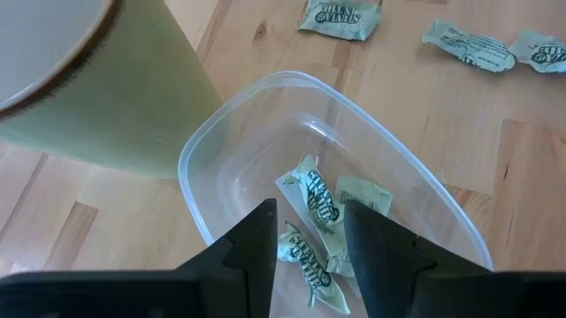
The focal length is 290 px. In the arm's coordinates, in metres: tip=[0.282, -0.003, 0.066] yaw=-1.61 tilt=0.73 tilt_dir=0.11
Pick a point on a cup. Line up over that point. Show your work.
Cup: pixel (109, 96)
Where the gripper would land: (316, 230)
Offset right in the picture ≈ -0.072 m
Offset up in the picture ≈ 0.038 m
Picture right, in the arm's axes = (cos(yaw), sin(yaw)) = (cos(-1.61), sin(-1.61)) = (-0.039, -0.999)
Picture up, in the arm's axes = (-sin(yaw), cos(yaw)) = (0.999, -0.039)
Move = offset right × picture right + offset up × picture up = -0.072 × (-0.039, -0.999) + 0.038 × (0.999, -0.039) = (0.041, 0.070) m
Goal = tip + move = (0.282, -0.003) + (0.041, 0.070) = (0.323, 0.067) m
Distance to move = √(0.041² + 0.070²) = 0.081 m
Lined up to begin with (within 0.02 m)? 0.081 ≥ 0.02, so no
